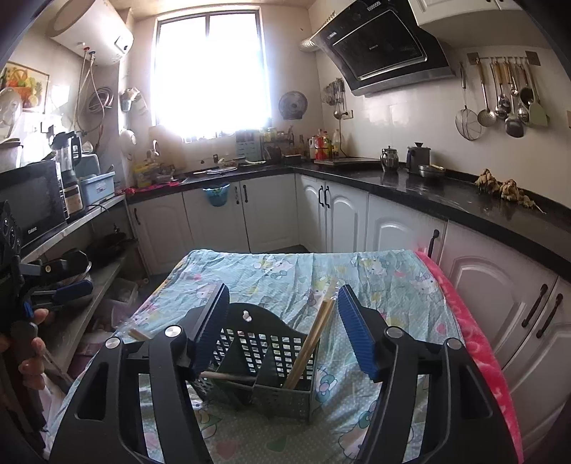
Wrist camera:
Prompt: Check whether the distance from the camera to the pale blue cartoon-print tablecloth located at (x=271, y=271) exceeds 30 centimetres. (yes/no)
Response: Yes

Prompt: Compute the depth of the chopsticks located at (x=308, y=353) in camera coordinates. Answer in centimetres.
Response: 22.3 centimetres

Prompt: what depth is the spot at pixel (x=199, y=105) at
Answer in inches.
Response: 66.2 inches

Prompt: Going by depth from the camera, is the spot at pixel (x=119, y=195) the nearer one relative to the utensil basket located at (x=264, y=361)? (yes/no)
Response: No

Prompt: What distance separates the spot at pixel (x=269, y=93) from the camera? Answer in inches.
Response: 70.4 inches

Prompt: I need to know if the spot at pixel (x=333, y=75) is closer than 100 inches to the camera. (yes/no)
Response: Yes

